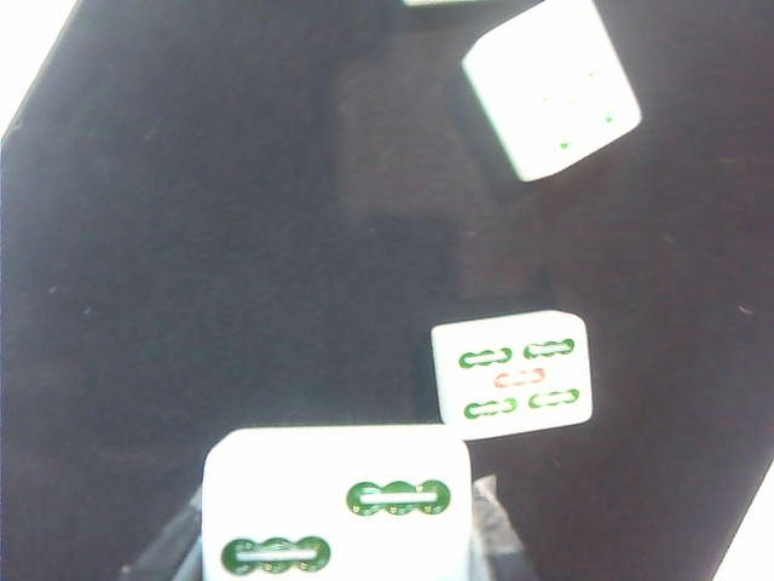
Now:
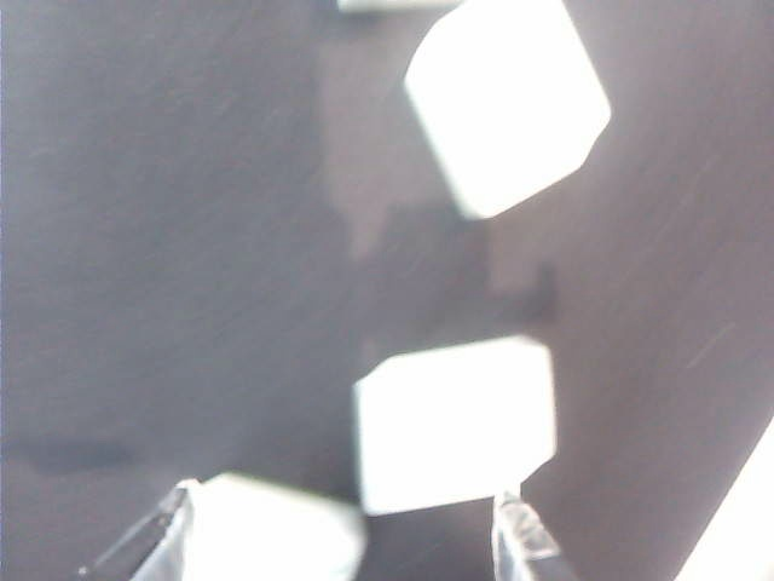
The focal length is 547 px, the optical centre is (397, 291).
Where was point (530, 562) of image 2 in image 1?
on the gripper
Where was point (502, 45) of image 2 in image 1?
[554, 33]
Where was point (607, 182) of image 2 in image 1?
[652, 161]
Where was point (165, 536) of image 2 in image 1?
on the gripper
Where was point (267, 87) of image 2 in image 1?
[340, 80]
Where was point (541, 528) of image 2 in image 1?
on the gripper
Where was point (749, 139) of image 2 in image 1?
out of view
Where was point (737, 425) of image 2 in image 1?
out of view
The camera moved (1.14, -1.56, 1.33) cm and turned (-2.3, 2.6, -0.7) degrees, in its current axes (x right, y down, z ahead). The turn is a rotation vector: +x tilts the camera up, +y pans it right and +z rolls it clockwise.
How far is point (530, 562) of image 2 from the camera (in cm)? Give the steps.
In image 1: it moves with the camera, so can't triangulate
Depth by eye ≈ 7.8 cm
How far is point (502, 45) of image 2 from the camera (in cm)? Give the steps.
In image 1: (554, 33)
Lens distortion: small
Without the rotation = (554, 33) rotated by (2.3, -2.6, 0.7) degrees = (534, 11)
Parallax in y = 11 − 45 = -34 px
Pixels from centre = 11 − 291 = -280 px
Depth = (focal length × move down − pixels from centre × move ahead) ÷ parallax = (547 × (-1.56) − (-280) × 1.33) ÷ (-34) = (-853.32 − (-372.4)) ÷ (-34) = -480.92 ÷ (-34) = 14.1 cm
